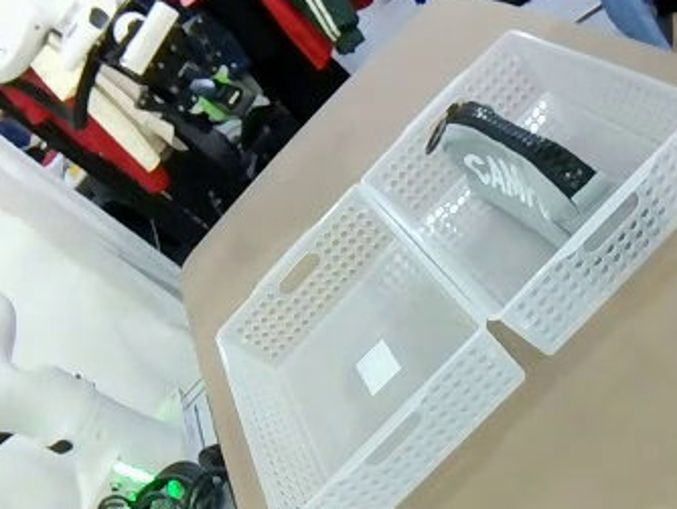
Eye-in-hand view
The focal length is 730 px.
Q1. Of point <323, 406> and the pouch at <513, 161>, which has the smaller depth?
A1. pouch at <513, 161>

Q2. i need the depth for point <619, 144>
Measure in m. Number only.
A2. 0.592

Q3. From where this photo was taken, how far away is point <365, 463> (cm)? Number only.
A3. 49.3

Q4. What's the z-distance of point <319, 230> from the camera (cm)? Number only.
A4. 72.7

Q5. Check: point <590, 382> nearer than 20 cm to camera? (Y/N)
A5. N

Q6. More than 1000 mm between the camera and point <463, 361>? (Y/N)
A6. N

